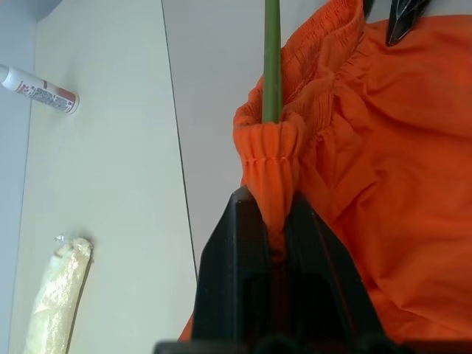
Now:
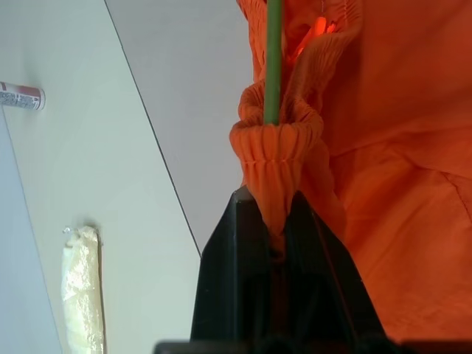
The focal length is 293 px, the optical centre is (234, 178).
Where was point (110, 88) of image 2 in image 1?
[149, 111]
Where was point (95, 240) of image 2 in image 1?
[88, 255]
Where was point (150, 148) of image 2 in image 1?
[174, 177]
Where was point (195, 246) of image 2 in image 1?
[195, 287]
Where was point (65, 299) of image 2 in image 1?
[36, 311]
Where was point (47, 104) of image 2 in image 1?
[79, 109]
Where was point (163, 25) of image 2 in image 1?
[217, 68]
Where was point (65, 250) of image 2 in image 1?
[53, 259]
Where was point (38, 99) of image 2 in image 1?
[72, 103]
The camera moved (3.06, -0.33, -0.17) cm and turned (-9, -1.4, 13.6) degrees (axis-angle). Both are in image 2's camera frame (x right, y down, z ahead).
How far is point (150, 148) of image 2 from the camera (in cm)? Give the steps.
Same point in image 1: (174, 177)
Lens distortion: small
With the camera's turn undone = (174, 177) rotated by (9, 1.4, -13.6) degrees = (177, 145)
Shift in x = 177 − 150 = 27 px
Pixels from centre = 177 − 234 = -57 px
Depth = (focal length × move right − pixels from centre × move ahead) / shift = (293 × 3.06 − (-57) × (-0.17)) / 27 = (896.58 − 9.69) / 27 = 886.89 / 27 = 32.8 cm
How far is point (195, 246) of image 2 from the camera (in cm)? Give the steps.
Same point in image 1: (195, 287)
Lens distortion: small
With the camera's turn undone = (195, 287) rotated by (9, 1.4, -13.6) degrees = (224, 242)
Shift in x = 224 − 195 = 29 px
Pixels from centre = 224 − 234 = -10 px
Depth = (focal length × move right − pixels from centre × move ahead) / shift = (293 × 3.06 − (-10) × (-0.17)) / 29 = (896.58 − 1.7) / 29 = 894.88 / 29 = 30.9 cm
